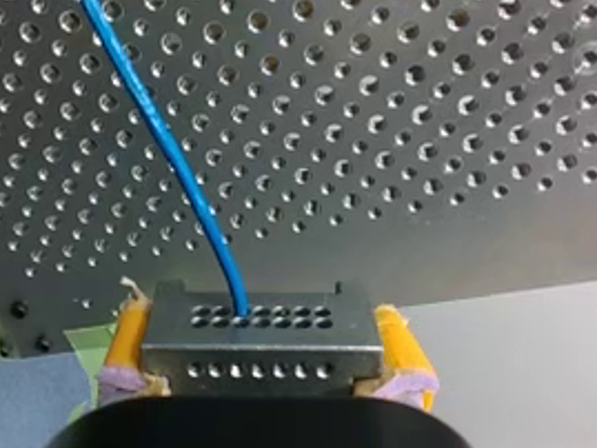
The z-distance from the camera to the connector at (258, 362) is 11.2 centimeters.
Of the spot at (582, 21) and the spot at (318, 336), nearest the camera position is the spot at (318, 336).
The distance from the camera to the spot at (371, 338) is 11.4 centimeters.
